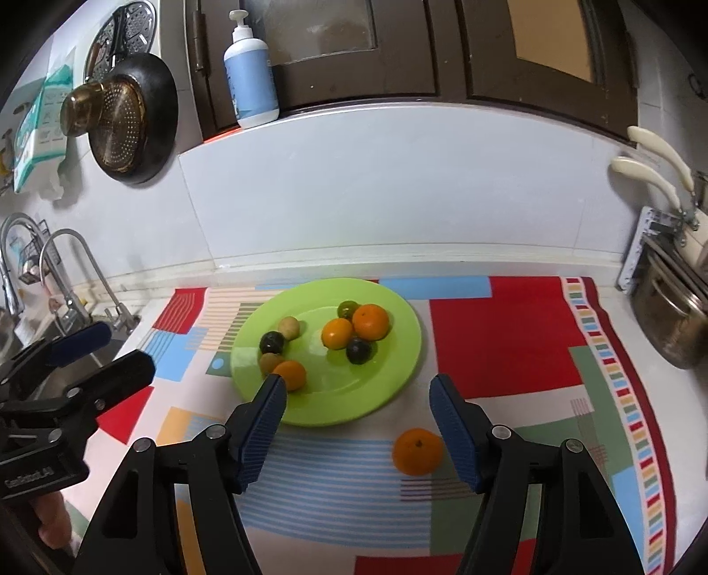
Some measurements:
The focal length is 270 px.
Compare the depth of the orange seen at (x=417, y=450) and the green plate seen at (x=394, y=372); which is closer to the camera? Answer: orange
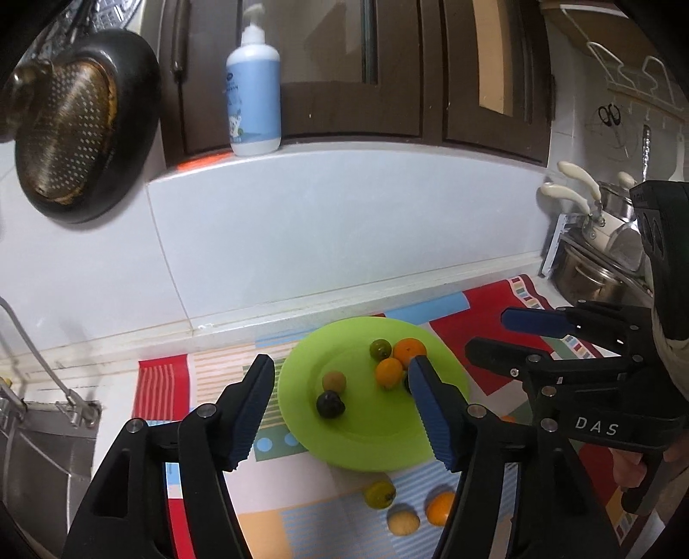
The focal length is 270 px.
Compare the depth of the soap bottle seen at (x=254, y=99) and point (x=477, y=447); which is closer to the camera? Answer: point (x=477, y=447)
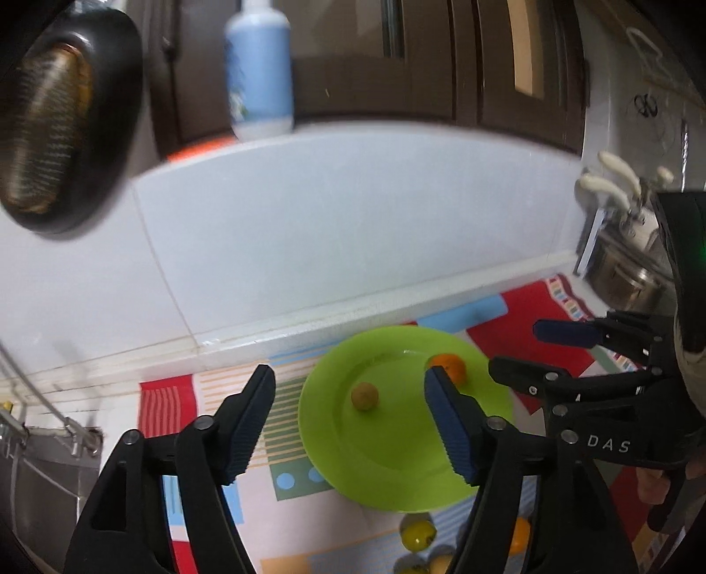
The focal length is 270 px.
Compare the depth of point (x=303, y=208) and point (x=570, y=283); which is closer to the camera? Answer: point (x=303, y=208)
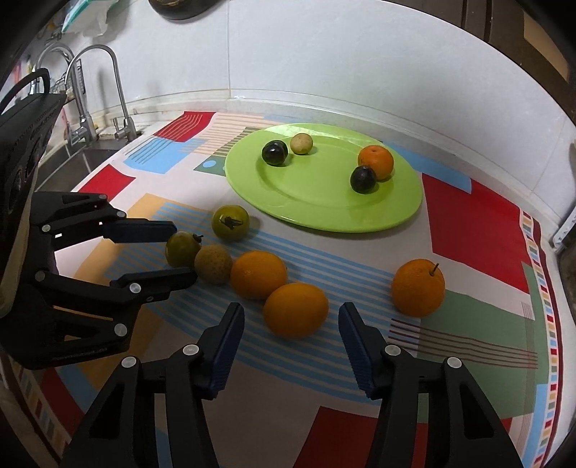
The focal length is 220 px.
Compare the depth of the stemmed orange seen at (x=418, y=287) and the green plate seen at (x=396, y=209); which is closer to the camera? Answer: stemmed orange
